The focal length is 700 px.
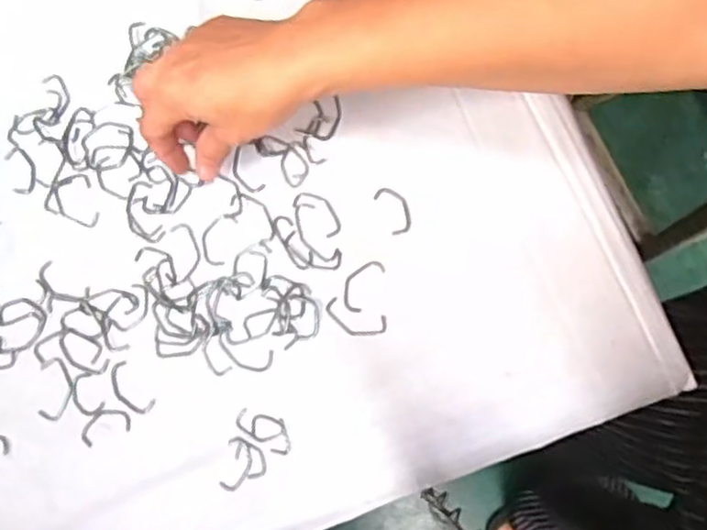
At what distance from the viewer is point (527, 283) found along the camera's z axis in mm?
450

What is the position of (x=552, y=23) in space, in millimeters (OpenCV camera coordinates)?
(86, -104, 308)

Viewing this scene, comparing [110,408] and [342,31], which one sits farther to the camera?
[110,408]

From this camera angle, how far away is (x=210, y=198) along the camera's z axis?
1.490ft

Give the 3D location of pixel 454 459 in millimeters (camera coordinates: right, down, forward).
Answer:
(60, 117, 425)

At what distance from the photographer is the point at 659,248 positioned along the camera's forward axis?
1.039 metres

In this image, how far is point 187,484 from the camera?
1.373ft

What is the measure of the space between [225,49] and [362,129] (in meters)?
0.123

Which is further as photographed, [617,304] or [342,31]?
[617,304]

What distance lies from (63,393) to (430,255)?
0.808 feet

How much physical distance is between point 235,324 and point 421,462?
0.466ft

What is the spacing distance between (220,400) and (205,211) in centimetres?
12.1

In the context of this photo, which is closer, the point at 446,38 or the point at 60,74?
the point at 446,38

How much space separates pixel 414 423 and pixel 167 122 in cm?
23.0

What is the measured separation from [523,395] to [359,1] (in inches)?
9.79

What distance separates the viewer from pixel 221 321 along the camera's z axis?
1.447 feet

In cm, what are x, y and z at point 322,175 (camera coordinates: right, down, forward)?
(-2.0, -5.8, 45.9)

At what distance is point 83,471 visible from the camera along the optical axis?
41.9cm

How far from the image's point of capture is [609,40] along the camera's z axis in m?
0.306

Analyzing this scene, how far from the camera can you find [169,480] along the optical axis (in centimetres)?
42.0

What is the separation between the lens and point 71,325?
1.435 feet
